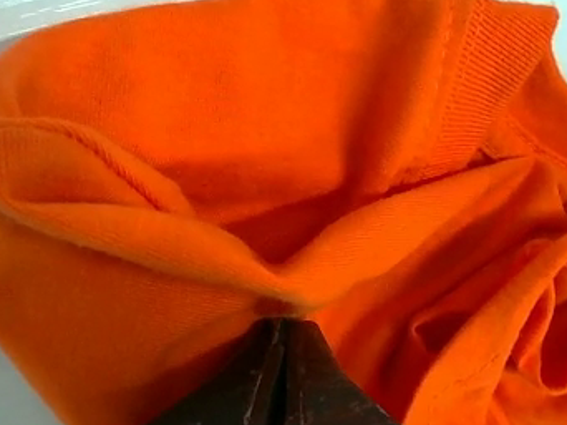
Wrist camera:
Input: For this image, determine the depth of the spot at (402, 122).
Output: roughly 5.3 in
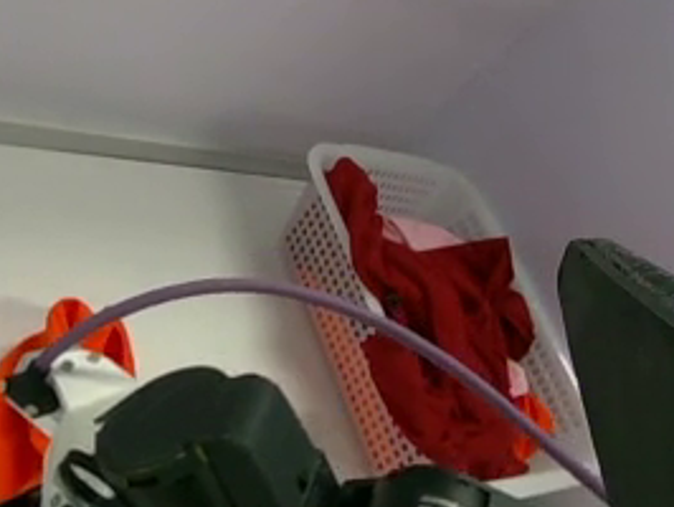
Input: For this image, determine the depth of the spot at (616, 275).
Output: roughly 5.1 in
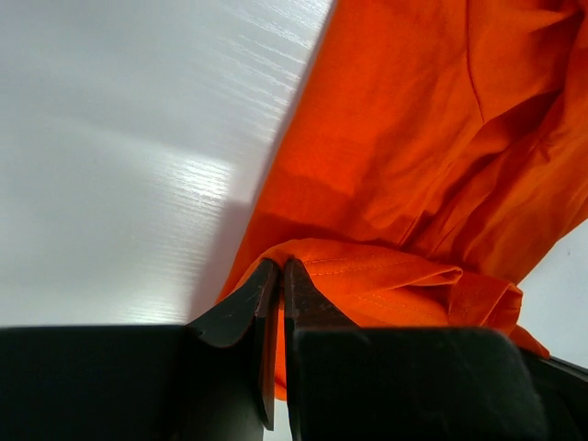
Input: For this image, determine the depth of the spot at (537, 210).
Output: roughly 8.2 in
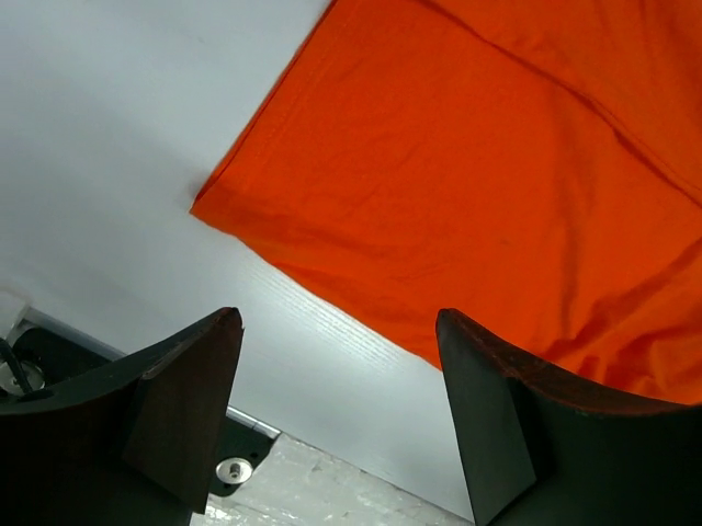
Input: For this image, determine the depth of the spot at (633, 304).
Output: roughly 13.7 in
